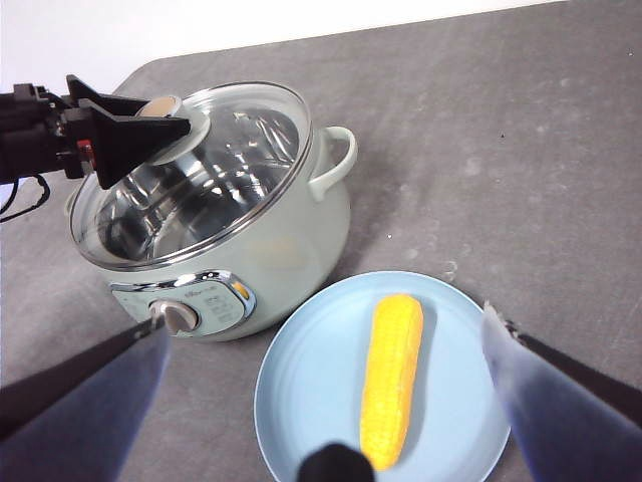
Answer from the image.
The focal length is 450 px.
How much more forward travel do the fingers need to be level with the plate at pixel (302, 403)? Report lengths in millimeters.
185 mm
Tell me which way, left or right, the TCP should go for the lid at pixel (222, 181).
left
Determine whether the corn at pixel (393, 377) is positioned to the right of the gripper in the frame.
yes
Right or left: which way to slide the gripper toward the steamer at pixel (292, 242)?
left
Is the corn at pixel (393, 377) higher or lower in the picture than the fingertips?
lower
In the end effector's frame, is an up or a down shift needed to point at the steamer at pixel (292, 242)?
down
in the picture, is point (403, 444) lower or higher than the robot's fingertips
lower
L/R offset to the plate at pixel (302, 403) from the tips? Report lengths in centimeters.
2.1 cm left
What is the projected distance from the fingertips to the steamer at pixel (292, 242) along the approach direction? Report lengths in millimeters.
233 mm
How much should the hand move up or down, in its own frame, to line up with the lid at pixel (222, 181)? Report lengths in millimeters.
51 mm down
